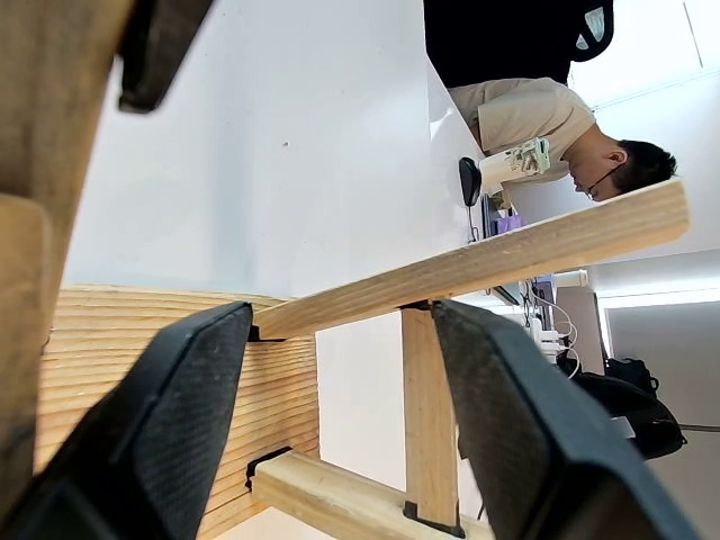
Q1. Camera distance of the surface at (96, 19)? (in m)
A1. about 0.053 metres

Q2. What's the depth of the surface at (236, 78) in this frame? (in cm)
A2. about 21.2 centimetres

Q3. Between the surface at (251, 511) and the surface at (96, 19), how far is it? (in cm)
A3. about 19.5 centimetres

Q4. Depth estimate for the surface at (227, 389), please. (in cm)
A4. about 8.5 centimetres

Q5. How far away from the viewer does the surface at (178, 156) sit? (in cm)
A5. about 17.6 centimetres

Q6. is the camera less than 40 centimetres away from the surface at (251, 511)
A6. yes

